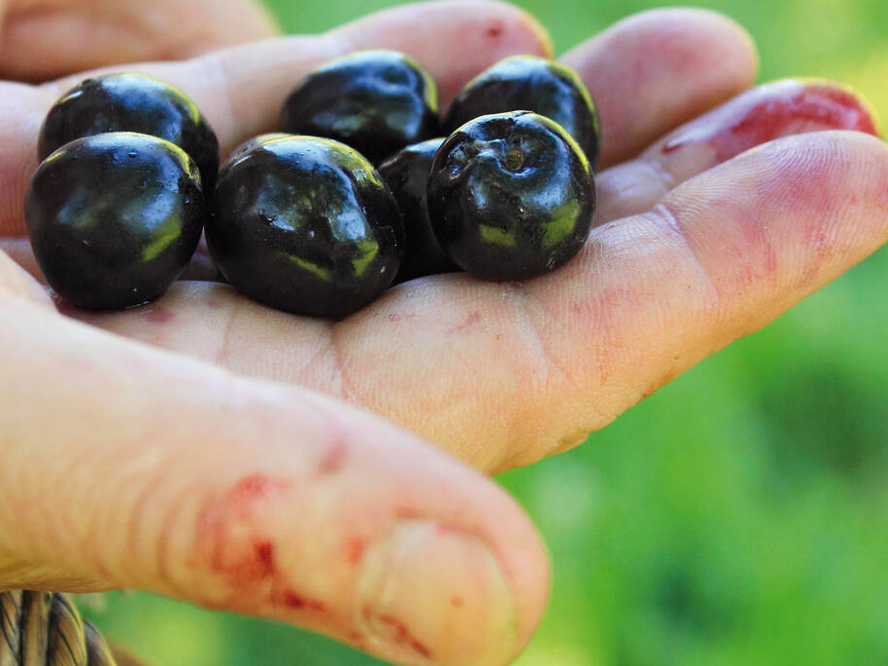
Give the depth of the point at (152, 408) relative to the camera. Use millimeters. 157
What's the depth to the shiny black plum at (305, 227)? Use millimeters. 204
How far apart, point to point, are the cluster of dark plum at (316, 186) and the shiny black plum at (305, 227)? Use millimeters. 5
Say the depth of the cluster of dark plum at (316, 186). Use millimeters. 205
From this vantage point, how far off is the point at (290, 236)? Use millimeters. 204
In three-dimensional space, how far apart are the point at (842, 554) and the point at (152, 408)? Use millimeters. 148
